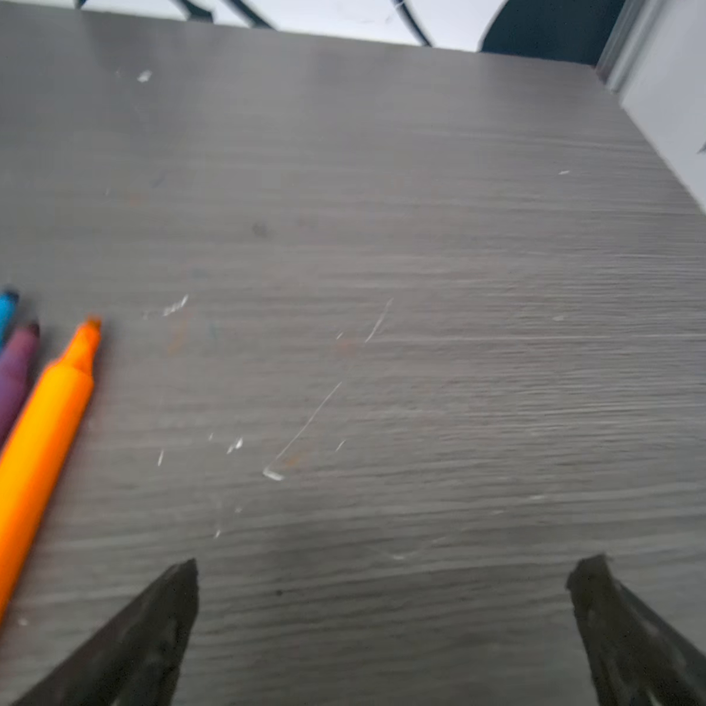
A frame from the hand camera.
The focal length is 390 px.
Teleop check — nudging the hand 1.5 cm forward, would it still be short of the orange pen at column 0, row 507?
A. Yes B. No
A.
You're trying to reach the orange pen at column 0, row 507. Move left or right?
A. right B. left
B.
